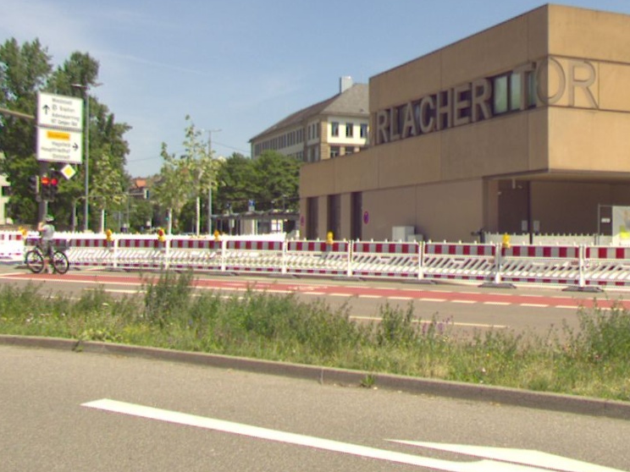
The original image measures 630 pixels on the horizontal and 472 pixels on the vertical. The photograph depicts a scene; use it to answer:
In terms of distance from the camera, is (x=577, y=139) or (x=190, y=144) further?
(x=190, y=144)

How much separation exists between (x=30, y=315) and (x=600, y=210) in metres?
21.8

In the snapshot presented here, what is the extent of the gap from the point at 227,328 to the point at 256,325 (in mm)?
970

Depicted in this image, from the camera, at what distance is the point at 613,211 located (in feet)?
95.4

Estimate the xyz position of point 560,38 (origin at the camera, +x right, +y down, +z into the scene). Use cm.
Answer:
(705, -551, 2356)

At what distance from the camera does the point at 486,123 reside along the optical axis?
26.6 metres

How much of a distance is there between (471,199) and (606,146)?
4.98 m

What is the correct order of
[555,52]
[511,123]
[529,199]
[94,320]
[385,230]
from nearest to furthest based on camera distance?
[94,320], [555,52], [511,123], [529,199], [385,230]

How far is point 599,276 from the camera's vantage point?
23.4 meters

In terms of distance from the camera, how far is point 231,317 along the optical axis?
32.6ft

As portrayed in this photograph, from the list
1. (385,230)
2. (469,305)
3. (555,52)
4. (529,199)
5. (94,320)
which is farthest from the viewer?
(385,230)

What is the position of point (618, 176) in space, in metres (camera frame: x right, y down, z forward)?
(9.14, -1.73, 24.71)

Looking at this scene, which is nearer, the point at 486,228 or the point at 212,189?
the point at 486,228

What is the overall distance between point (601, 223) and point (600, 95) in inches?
227

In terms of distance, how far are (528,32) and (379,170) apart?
1129 cm

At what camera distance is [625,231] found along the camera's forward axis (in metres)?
25.4

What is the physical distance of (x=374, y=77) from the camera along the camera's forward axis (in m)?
34.8

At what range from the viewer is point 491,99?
2671 cm

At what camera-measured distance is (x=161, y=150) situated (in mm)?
42384

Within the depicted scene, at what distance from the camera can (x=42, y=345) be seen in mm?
9759

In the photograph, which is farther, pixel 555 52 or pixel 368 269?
pixel 368 269

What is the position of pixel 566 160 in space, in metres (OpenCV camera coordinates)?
(7.23, -2.09, 23.62)

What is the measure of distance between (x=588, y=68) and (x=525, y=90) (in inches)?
74.5
